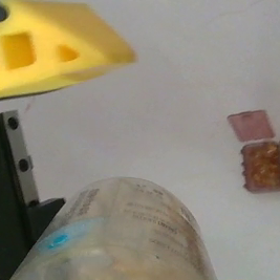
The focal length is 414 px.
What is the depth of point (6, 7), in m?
0.117
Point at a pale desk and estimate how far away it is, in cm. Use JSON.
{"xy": [240, 0], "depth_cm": 38.7}
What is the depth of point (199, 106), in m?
0.383
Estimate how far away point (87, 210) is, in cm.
10.0
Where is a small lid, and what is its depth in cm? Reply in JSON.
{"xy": [251, 125], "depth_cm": 30.6}
